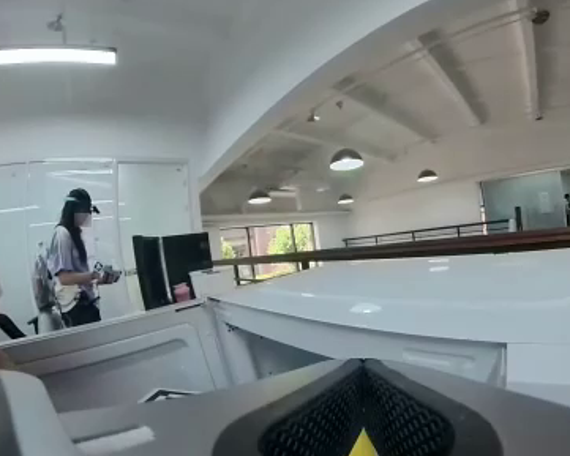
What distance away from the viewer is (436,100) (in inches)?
141.23

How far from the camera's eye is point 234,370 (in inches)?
12.76

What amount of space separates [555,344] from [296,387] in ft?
0.362

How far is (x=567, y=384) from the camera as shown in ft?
0.108

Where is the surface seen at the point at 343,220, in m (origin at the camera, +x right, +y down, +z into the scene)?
(1.354, -0.192, 5.555)

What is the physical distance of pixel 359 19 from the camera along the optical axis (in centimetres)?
112.2

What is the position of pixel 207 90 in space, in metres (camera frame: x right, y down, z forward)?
(-1.163, -1.882, 3.250)

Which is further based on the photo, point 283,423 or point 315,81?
point 315,81

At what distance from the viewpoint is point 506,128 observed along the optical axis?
3395 mm

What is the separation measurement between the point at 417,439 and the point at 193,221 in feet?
11.819

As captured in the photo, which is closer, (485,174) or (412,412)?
(412,412)

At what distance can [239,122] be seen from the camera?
2.395 meters

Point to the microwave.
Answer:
(493, 302)

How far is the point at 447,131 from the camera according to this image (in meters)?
4.401

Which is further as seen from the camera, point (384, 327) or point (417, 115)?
point (417, 115)

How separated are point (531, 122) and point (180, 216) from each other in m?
6.506

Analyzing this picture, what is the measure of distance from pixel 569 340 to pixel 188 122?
3.970 m

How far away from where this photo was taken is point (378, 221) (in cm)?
540.2
